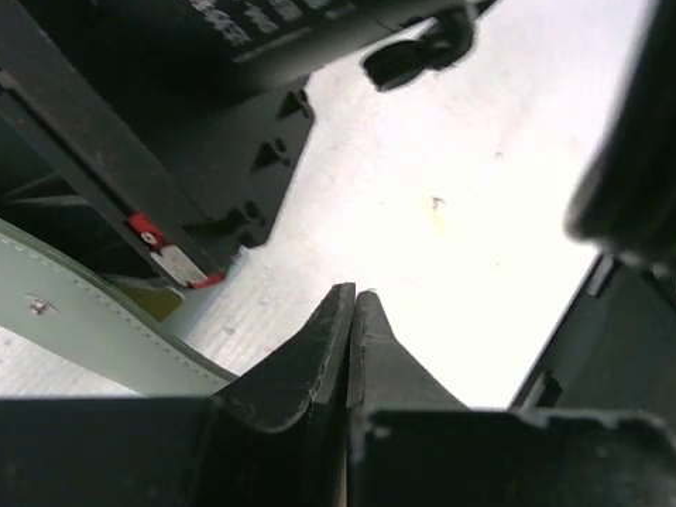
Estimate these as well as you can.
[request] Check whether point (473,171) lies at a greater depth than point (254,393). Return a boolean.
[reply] true
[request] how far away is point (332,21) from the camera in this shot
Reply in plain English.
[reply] Point (332,21) sits 76 millimetres from the camera.
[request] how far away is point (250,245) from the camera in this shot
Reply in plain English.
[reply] Along the camera's viewing axis, point (250,245) is 109 millimetres out.
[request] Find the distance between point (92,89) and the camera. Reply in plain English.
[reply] Relative to the camera, point (92,89) sits at a depth of 77 millimetres.
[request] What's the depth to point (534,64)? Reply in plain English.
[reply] Point (534,64) has a depth from the camera of 286 millimetres.
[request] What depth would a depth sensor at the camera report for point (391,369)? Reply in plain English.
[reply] The range from the camera to point (391,369) is 90 millimetres.
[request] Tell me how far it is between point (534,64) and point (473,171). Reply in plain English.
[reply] Point (473,171) lies at a distance from point (534,64) of about 71 millimetres.
